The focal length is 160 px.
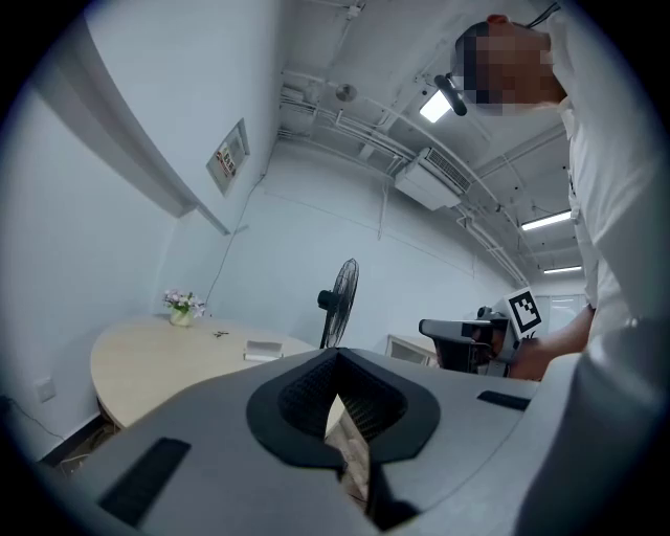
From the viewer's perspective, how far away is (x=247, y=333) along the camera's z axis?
850mm

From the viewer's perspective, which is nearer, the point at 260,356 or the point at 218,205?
the point at 260,356

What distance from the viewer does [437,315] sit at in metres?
2.342

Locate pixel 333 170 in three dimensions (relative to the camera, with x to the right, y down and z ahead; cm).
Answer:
(-3.2, -144.3, 210.2)

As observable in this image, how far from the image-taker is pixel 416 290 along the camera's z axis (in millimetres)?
2273

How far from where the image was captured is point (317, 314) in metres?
1.855

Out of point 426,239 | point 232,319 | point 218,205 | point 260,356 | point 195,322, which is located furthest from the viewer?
point 426,239

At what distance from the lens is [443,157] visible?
1556mm

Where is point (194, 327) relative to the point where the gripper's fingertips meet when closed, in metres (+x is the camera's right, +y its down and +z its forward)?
(-0.744, 0.254, 0.522)

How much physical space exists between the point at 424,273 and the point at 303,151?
2.663 meters

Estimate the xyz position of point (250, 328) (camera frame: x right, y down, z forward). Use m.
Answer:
(-0.583, 0.413, 0.972)

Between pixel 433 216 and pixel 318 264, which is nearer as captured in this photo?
pixel 318 264

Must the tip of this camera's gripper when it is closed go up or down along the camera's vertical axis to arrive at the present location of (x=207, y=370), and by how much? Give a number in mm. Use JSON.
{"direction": "down", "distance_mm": 273}

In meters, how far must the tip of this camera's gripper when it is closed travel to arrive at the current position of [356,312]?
1.965

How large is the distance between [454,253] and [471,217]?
751mm

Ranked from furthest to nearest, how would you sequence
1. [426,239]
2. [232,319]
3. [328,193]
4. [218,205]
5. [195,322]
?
[426,239]
[328,193]
[232,319]
[218,205]
[195,322]

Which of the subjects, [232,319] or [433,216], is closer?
[232,319]

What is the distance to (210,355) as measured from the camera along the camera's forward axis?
462 millimetres

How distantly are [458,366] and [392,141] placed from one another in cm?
244.5

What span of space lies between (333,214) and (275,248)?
0.872 m

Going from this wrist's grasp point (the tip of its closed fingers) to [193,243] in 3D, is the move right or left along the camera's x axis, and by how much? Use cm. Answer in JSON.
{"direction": "left", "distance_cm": 115.2}

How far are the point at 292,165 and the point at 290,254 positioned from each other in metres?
1.280

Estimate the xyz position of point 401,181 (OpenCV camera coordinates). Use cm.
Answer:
(97.1, -128.1, 206.5)

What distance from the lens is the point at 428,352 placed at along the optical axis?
137.2cm

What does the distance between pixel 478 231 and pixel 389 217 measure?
191.5cm

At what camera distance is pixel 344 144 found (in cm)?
205.2

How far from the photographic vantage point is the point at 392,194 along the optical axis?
91.73 inches
